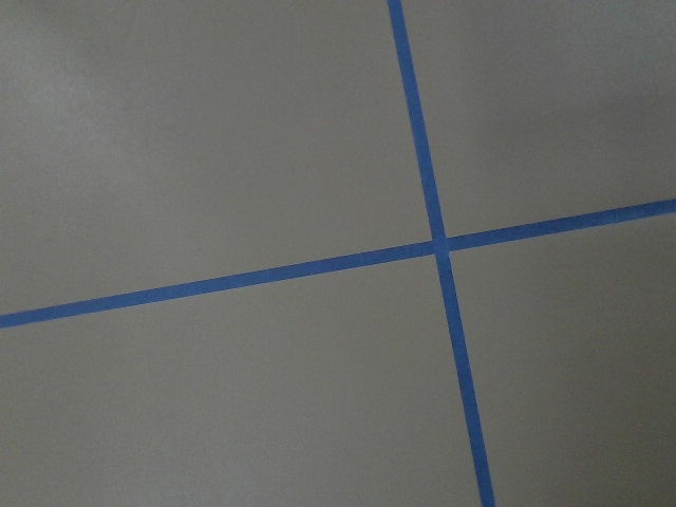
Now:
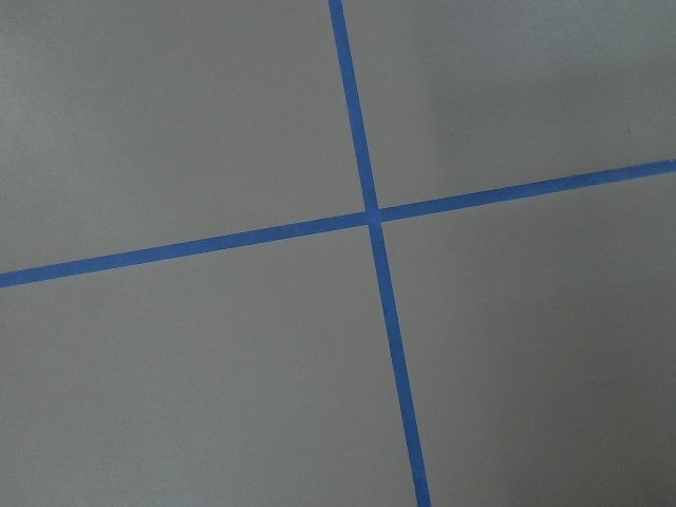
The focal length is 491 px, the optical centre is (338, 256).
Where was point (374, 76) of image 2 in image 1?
[441, 102]
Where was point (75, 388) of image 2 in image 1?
[153, 410]
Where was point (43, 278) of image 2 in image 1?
[124, 305]
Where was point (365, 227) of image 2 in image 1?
[433, 256]
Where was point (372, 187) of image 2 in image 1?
[439, 215]
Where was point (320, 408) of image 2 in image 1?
[386, 438]
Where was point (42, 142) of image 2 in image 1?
[122, 176]
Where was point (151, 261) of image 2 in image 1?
[223, 290]
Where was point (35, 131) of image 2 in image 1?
[116, 166]
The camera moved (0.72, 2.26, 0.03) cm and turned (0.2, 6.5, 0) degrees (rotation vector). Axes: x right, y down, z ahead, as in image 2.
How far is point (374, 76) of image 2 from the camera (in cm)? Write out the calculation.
In image 1: (441, 102)
Lens distortion: small
Corrected for the turn = (441, 102) rotated by (-0.2, -6.5, 0) degrees = (384, 106)
Shift in y = 106 - 76 = 30 px
Pixels from centre = 106 - 256 = -150 px
Depth = (focal length * move down - pixels from centre * move ahead) / shift = (491 * 2.26 - (-150) * 0.03) / 30 = (1109.66 - (-4.5)) / 30 = 1114.16 / 30 = 37.1 cm
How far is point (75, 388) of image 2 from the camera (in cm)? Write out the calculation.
In image 1: (153, 410)
Lens distortion: small
Corrected for the turn = (153, 410) rotated by (-0.2, -6.5, 0) degrees = (86, 420)
Shift in y = 420 - 388 = 32 px
Pixels from centre = 420 - 256 = 164 px
Depth = (focal length * move down - pixels from centre * move ahead) / shift = (491 * 2.26 - 164 * 0.03) / 32 = (1109.66 - 4.92) / 32 = 1104.74 / 32 = 34.5 cm
